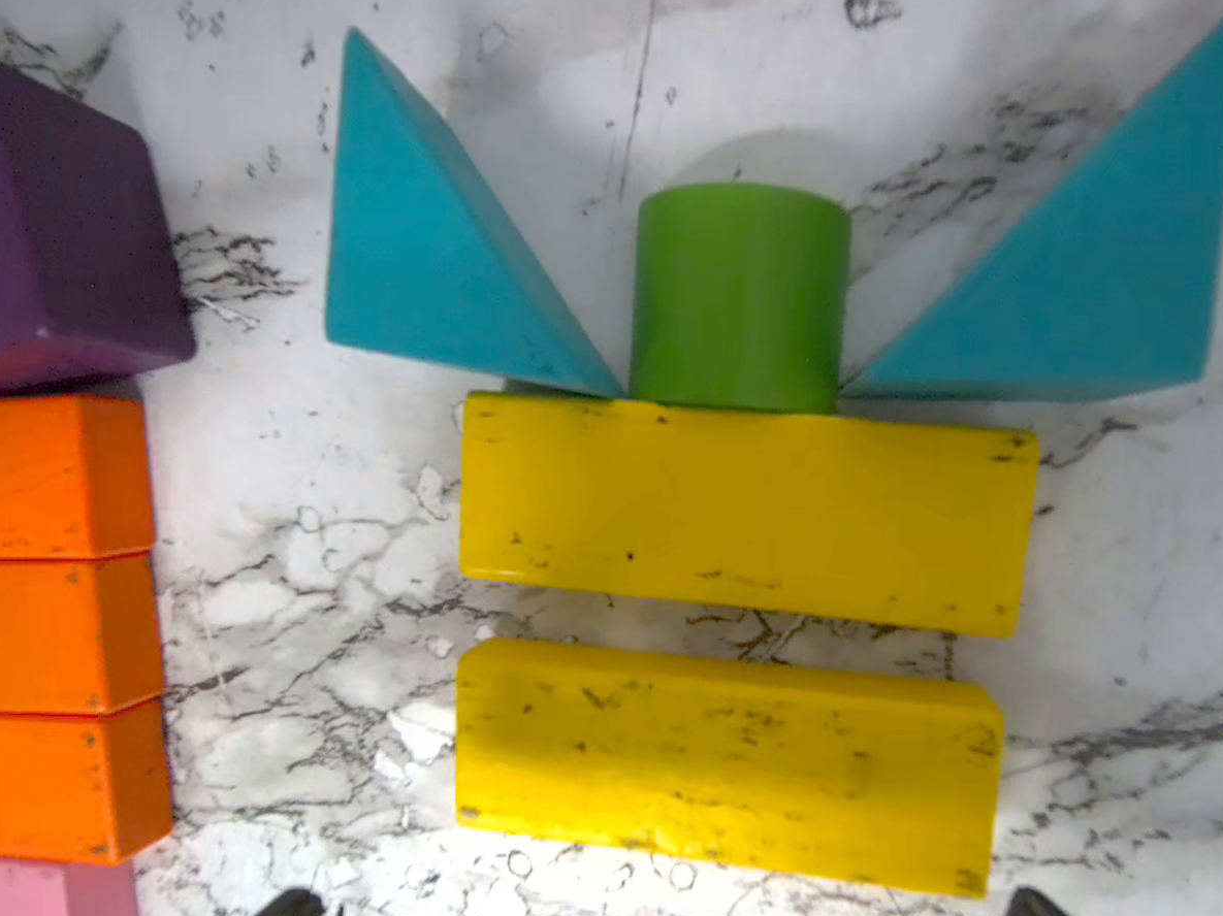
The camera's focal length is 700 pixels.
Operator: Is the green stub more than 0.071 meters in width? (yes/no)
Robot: no
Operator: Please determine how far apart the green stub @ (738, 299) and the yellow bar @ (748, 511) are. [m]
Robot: ~0.030 meters
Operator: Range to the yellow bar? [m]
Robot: ~0.109 meters
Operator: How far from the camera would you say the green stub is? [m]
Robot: ~0.104 meters
